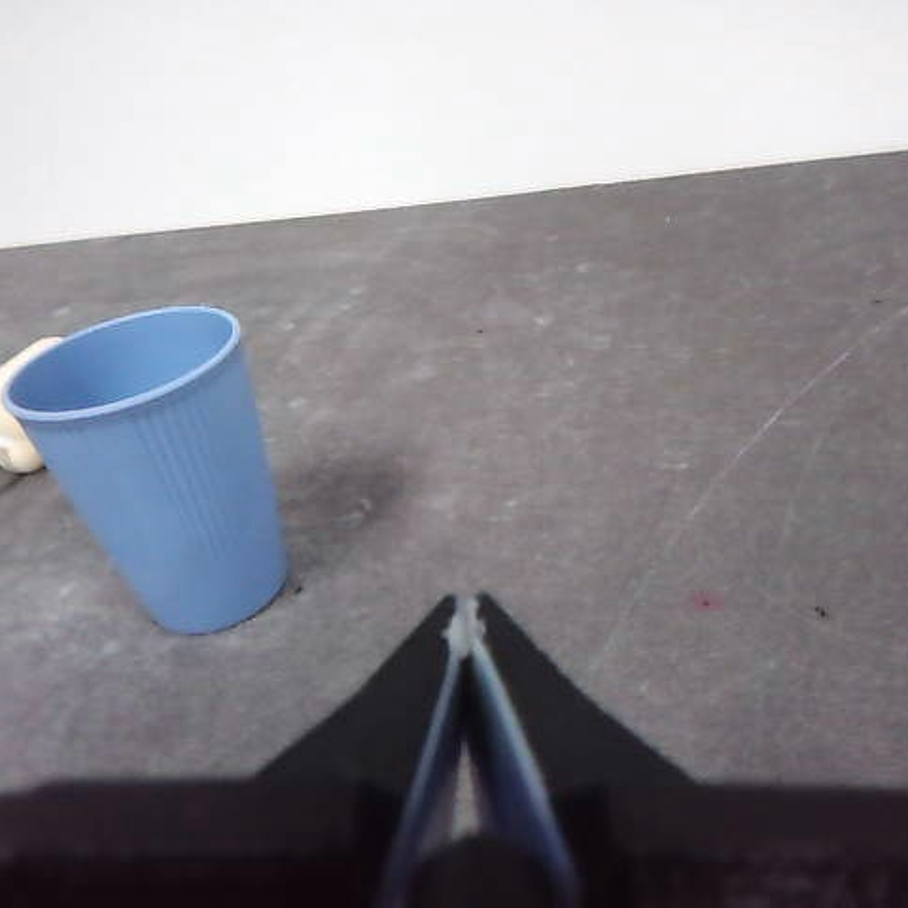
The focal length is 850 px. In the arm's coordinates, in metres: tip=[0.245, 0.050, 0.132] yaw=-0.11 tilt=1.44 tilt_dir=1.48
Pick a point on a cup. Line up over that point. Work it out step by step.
Cup: pixel (171, 464)
Spot straight below the gripper: below the image
Offset right in the image ≈ -0.102 m
Offset up in the image ≈ 0.136 m
Image right, in the arm's axes = (cos(yaw), sin(yaw)) = (cos(-0.11), sin(-0.11)) = (0.994, -0.110)
Image up, in the arm's axes = (-sin(yaw), cos(yaw)) = (0.110, 0.994)
Move = offset right × image right + offset up × image up = -0.102 × (0.994, -0.110) + 0.136 × (0.110, 0.994) = (-0.086, 0.146) m
Goal = tip + move = (0.245, 0.050) + (-0.086, 0.146) = (0.159, 0.196) m
Distance to move = √((-0.086)² + 0.146²) = 0.169 m
Lined up to begin with (within 0.02 m)? 0.169 ≥ 0.02, so no
